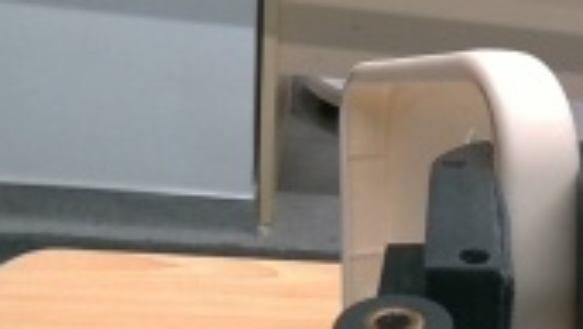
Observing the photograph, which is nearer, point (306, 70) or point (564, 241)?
point (564, 241)

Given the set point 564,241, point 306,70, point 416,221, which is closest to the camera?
point 564,241

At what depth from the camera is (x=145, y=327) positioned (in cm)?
35.1

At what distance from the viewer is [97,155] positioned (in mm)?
1446

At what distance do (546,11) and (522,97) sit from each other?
50.19 inches

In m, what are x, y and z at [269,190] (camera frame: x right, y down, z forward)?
(-0.034, 0.048, 1.446)

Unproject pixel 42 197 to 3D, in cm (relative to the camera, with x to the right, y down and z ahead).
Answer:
(-43.8, 6.0, 148.8)

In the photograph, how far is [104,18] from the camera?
1.32 m

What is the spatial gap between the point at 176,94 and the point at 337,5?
32.2cm

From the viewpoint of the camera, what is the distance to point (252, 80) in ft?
4.43

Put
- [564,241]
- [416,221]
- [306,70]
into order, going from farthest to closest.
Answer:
[306,70], [416,221], [564,241]

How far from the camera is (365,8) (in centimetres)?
131.1

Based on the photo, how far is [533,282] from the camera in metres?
0.09

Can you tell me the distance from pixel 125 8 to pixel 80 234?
0.41m

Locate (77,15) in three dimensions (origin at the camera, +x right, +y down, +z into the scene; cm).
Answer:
(-33.7, -24.4, 131.8)

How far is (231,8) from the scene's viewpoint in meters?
1.29

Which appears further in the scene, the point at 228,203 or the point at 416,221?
the point at 228,203

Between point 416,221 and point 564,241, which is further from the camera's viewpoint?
point 416,221

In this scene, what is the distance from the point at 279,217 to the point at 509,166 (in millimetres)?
1401

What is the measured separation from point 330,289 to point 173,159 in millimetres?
1088

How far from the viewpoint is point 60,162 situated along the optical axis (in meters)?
1.46

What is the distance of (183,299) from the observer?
36.9 cm

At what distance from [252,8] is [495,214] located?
1.23m
